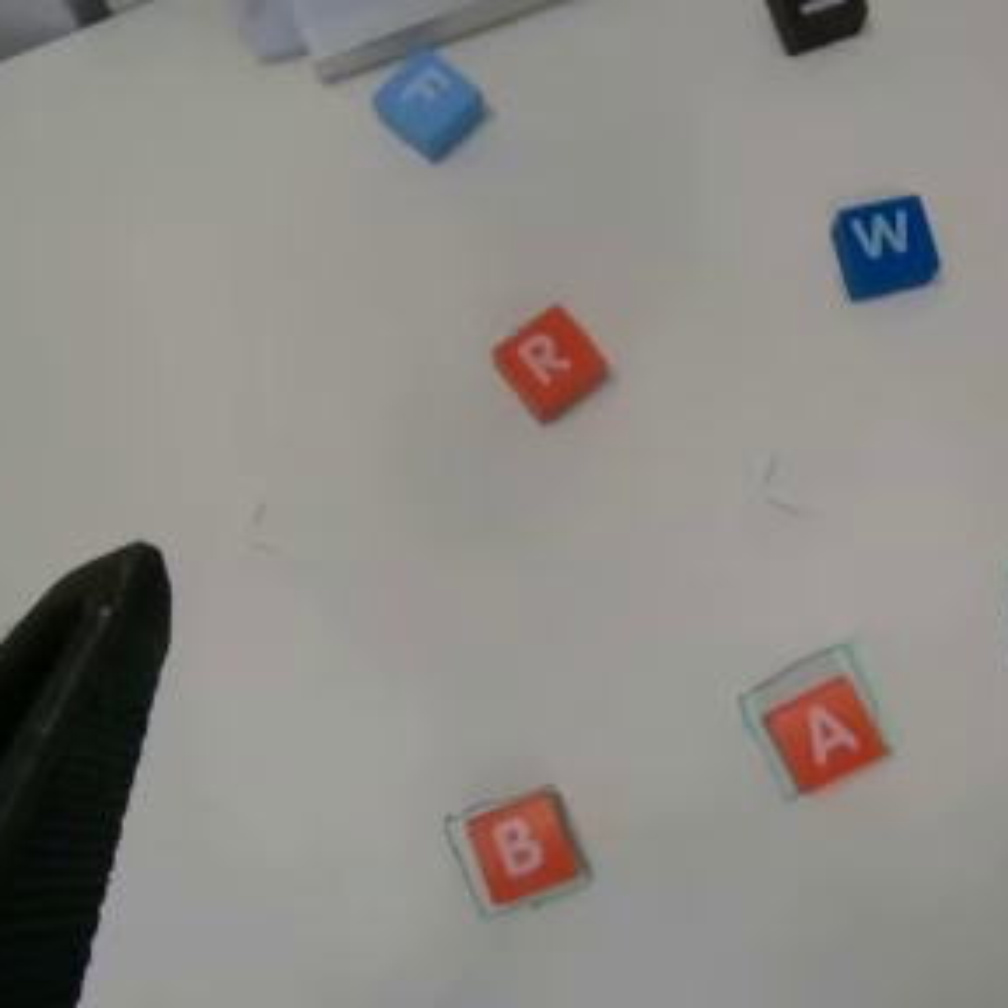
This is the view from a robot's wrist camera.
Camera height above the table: 393 millimetres
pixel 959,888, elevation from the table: 0 millimetres
